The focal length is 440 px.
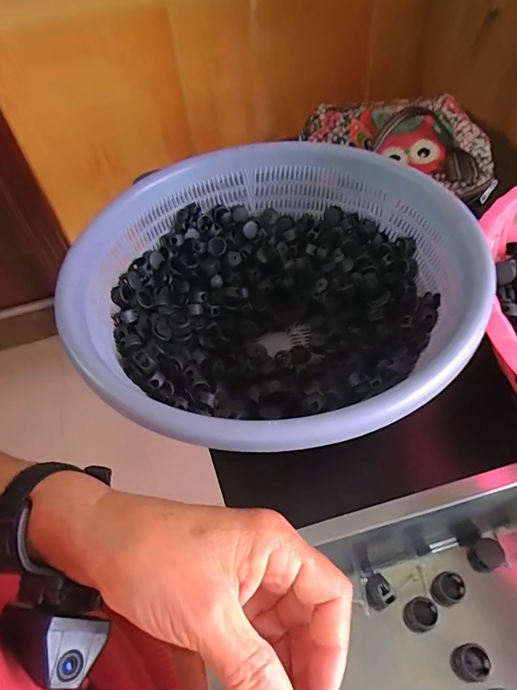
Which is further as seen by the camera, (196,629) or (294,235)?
(294,235)

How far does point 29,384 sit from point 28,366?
0.188ft

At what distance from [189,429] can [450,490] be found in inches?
6.29

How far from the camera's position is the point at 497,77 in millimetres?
727

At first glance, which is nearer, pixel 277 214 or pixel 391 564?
pixel 391 564

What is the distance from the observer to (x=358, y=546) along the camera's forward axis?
0.898 ft

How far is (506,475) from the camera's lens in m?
0.267

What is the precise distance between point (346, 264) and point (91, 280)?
21.5 centimetres

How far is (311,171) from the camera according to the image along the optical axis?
0.403 meters

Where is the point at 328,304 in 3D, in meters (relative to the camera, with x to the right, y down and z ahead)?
(0.062, -0.036, 0.389)

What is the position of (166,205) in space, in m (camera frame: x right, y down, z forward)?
(-0.080, -0.122, 0.387)

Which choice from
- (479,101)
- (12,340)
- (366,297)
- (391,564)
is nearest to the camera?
(391,564)

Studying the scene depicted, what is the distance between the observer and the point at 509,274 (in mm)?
317

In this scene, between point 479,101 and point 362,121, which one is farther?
point 479,101

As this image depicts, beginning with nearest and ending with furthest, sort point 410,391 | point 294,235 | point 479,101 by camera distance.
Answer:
1. point 410,391
2. point 294,235
3. point 479,101

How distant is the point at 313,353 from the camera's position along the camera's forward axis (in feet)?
1.223

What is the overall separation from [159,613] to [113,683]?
16.0 cm

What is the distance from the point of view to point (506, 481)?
0.871ft

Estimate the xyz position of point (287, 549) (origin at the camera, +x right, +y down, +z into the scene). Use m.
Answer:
(0.013, 0.089, 0.193)

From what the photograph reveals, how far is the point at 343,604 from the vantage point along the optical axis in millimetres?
189

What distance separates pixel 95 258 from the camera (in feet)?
1.104

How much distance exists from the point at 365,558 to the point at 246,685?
0.124m

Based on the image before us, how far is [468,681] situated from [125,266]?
14.36 inches
